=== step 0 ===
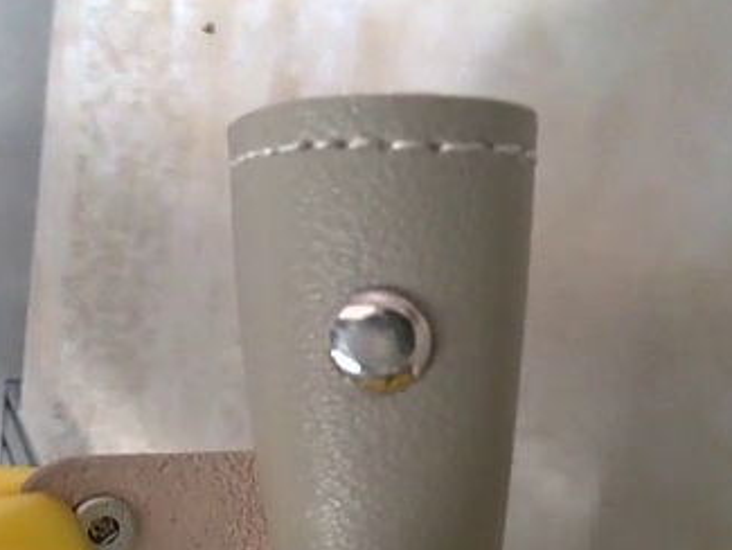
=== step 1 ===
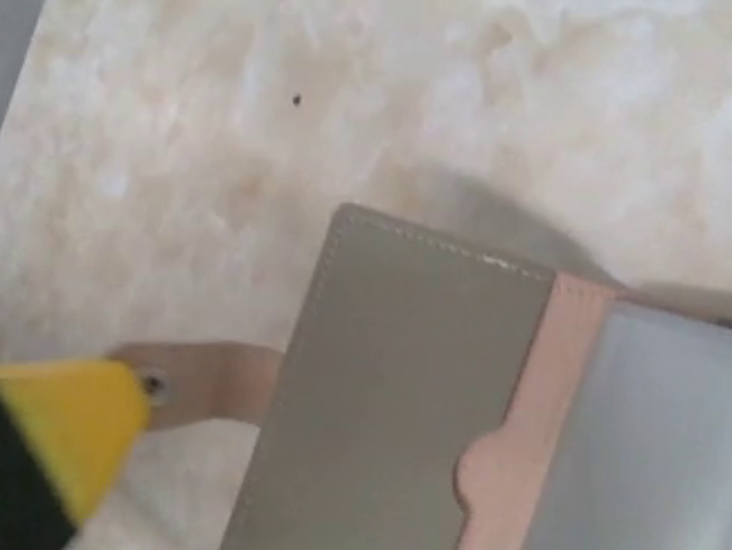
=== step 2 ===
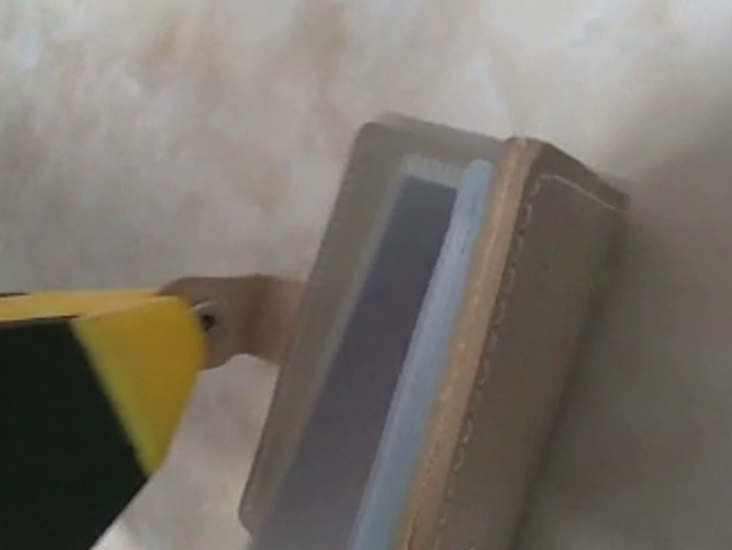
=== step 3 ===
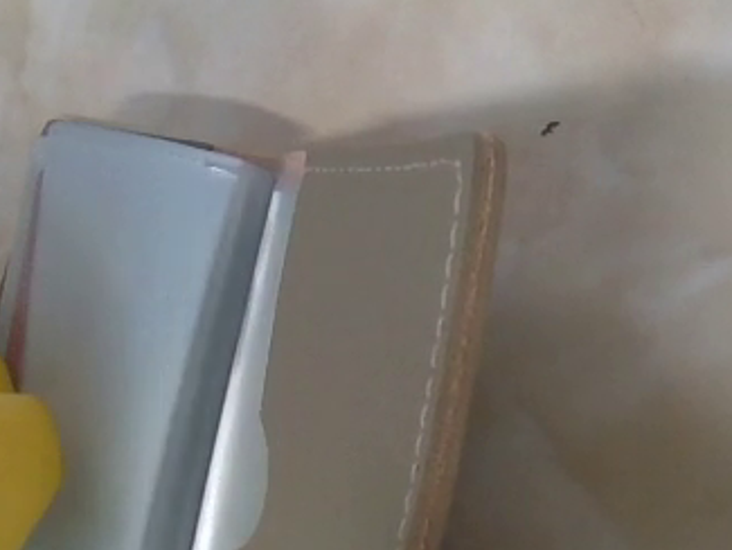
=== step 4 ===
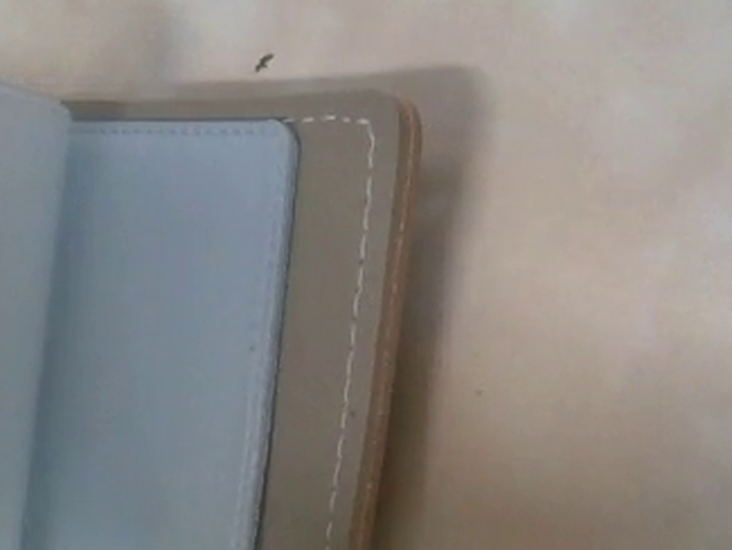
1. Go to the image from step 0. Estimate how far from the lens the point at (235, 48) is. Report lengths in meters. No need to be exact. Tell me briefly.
Looking through the camera, the point at (235, 48) is about 0.27 meters away.
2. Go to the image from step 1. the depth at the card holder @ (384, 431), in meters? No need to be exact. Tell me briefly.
From where the picture was taken, the card holder @ (384, 431) is about 0.22 meters away.
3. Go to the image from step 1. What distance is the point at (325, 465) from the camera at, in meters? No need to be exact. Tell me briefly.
The estimated depth of the point at (325, 465) from the camera is 0.22 meters.
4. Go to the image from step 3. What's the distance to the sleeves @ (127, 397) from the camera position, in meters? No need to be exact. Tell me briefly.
The camera sees the sleeves @ (127, 397) at a depth of 0.15 meters.
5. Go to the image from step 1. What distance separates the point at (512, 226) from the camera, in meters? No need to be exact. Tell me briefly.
Measured from the camera, the point at (512, 226) is 0.24 meters away.
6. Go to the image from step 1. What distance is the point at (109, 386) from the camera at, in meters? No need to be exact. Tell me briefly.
The point at (109, 386) sits 0.20 meters from the camera.
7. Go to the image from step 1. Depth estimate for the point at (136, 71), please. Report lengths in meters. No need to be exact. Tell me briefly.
The z-distance from the camera to the point at (136, 71) is 0.43 meters.
